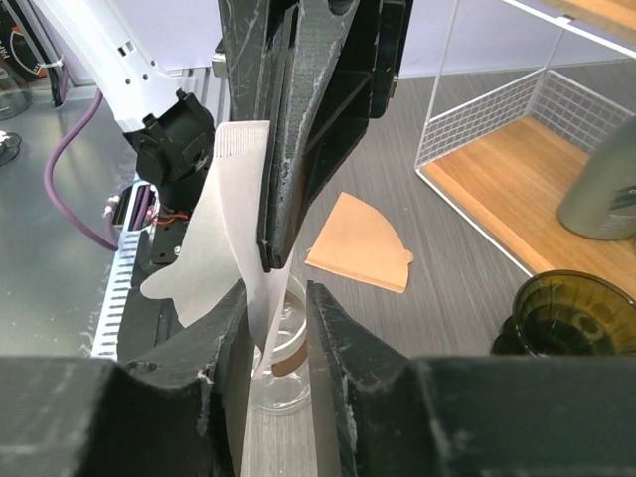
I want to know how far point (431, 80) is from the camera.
0.699 meters
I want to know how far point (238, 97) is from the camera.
0.129 meters
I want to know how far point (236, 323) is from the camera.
0.099 meters
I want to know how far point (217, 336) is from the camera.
0.090 meters
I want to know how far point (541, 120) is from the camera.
0.615 meters
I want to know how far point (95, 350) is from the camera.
0.435 meters
